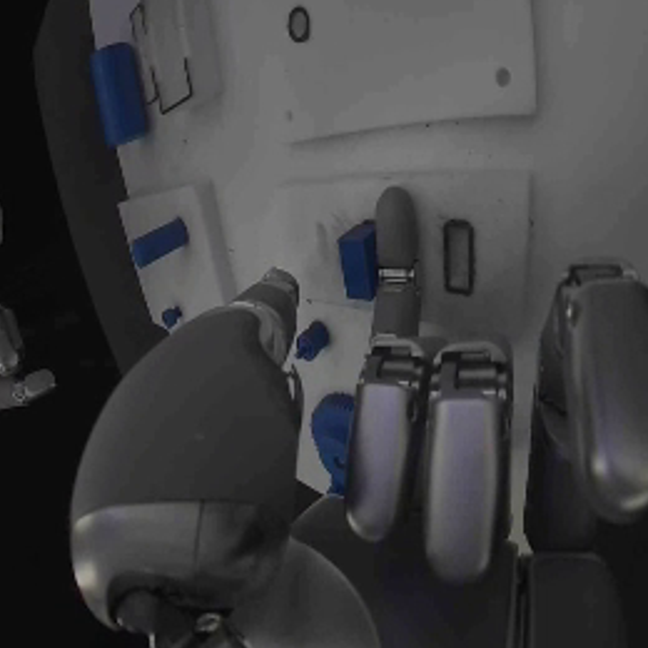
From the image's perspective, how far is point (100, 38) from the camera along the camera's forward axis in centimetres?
22.3

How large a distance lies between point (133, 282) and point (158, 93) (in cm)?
24.6

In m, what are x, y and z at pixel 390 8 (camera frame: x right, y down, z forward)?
(0.022, -0.087, 0.096)

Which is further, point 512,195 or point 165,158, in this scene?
point 165,158

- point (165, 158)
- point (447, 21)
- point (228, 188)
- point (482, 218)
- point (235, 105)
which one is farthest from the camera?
point (165, 158)

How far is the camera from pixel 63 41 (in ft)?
0.951

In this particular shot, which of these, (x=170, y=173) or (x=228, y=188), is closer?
(x=228, y=188)

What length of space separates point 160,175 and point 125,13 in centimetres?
11.1

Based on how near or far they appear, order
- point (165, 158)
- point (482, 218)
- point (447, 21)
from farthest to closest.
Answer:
point (165, 158) → point (482, 218) → point (447, 21)

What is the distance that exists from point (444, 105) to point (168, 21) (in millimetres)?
156

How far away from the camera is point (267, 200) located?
7.01 inches

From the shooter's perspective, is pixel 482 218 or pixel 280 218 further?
pixel 280 218

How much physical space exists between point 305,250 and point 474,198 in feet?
0.278

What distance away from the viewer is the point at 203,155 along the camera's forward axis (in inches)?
7.78

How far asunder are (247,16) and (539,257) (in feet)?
0.521

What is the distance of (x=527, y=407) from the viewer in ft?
0.433

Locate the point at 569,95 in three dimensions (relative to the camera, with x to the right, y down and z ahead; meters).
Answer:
(0.078, -0.058, 0.080)

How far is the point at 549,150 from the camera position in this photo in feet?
0.300

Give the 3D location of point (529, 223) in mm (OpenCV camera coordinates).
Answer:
(73, -29, 105)

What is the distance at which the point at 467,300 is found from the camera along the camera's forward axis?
0.124 metres

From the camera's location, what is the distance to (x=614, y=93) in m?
0.071

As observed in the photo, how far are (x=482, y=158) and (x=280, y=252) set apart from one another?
0.116 m

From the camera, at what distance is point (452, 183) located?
110 mm
